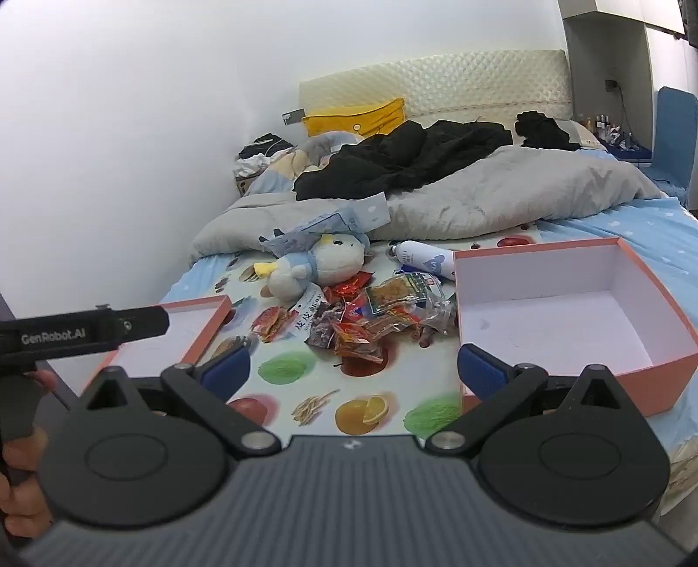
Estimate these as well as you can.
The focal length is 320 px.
> Is the camera closer to point (435, 325) than to point (567, 45)?
yes
> Which of the two, point (567, 52) or point (293, 404), is further from the camera? Reply in plain English.
Point (567, 52) is further away.
> Please determine how far apart point (448, 236) and point (490, 57) are. In m, please. Round it. Reply in plain English.
About 1.6 m apart.
> Please report the distance between the lens and point (313, 143). In m, please. Round it. Reply in plain English.
1.6 m from the camera.
